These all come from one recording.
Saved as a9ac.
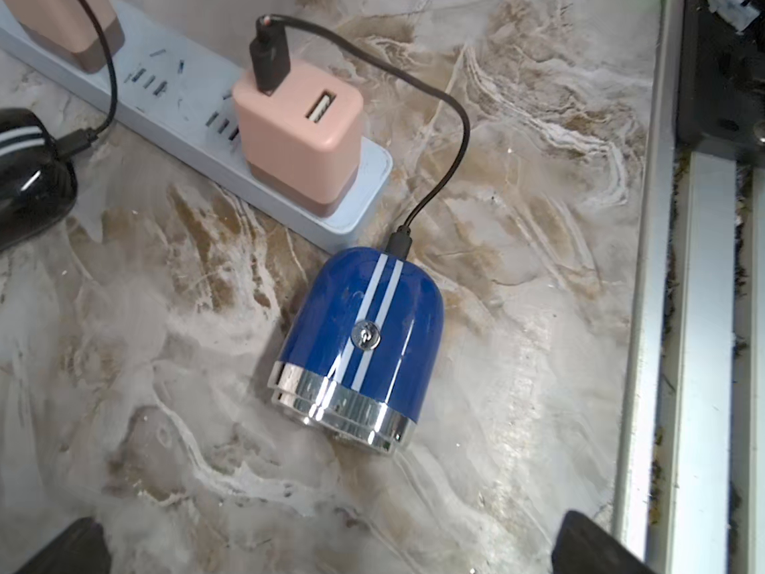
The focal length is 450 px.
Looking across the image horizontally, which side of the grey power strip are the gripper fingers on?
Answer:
right
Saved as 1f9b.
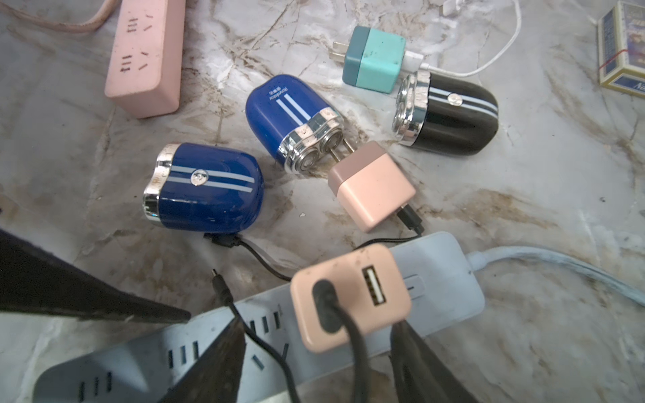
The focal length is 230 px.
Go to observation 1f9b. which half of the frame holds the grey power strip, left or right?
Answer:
right
